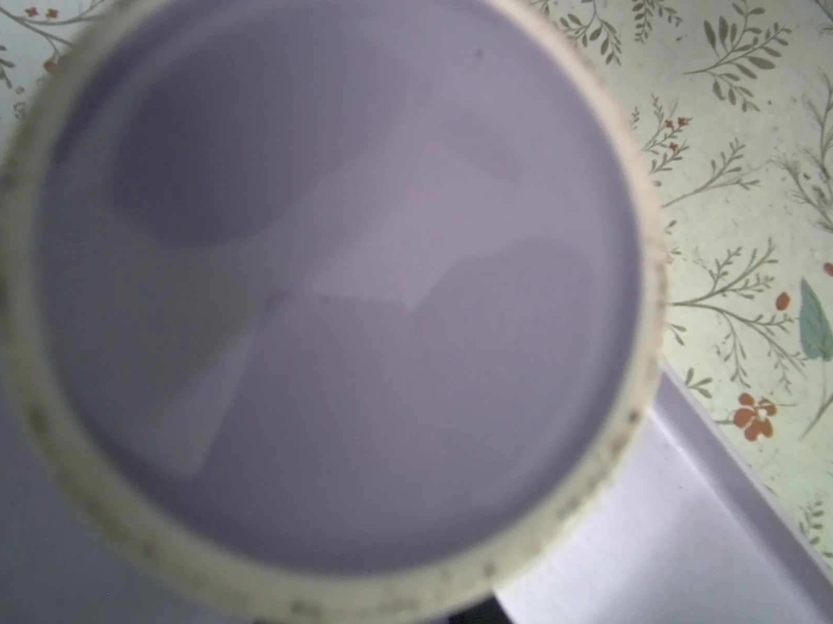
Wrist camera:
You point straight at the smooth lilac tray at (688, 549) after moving 11.1 centimeters right and 4.0 centimeters down.
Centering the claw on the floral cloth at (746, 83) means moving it 17.5 centimeters right and 10.4 centimeters up.
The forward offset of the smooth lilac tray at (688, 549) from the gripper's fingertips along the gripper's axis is 1.4 centimeters.
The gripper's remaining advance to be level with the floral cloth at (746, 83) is 13.0 centimeters.
